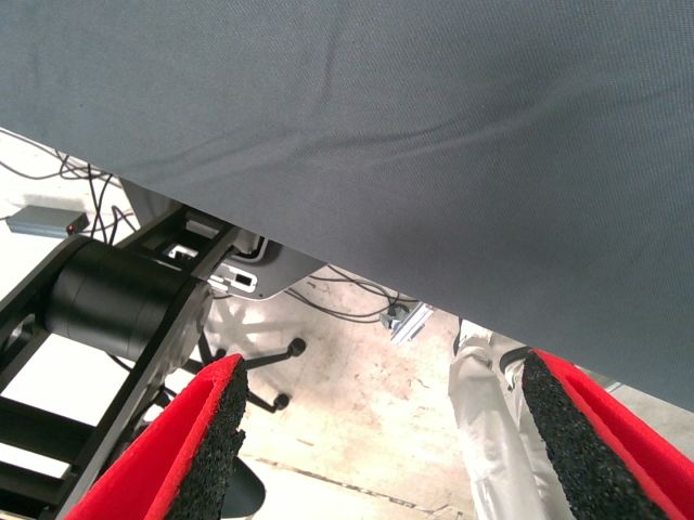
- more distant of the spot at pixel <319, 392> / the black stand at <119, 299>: spot at pixel <319, 392>
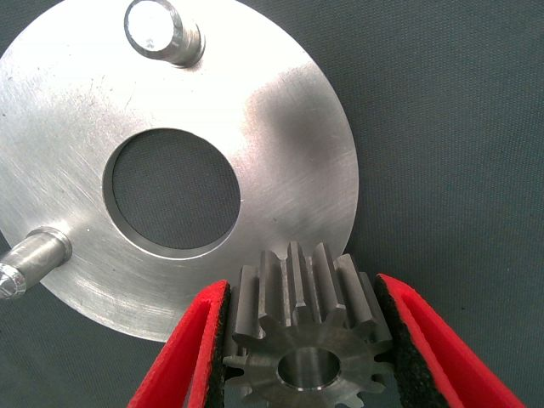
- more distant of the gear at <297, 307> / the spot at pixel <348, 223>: spot at pixel <348, 223>
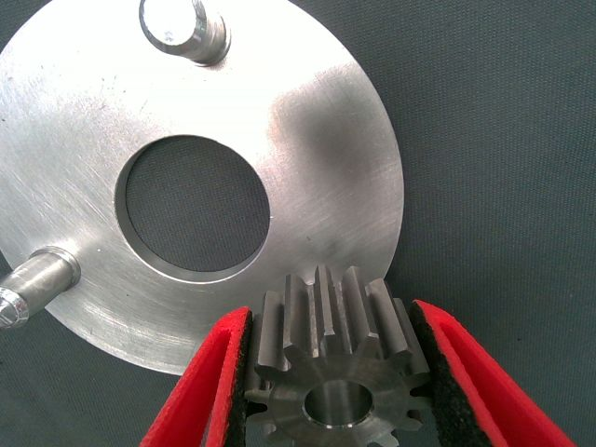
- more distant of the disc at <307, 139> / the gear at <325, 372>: disc
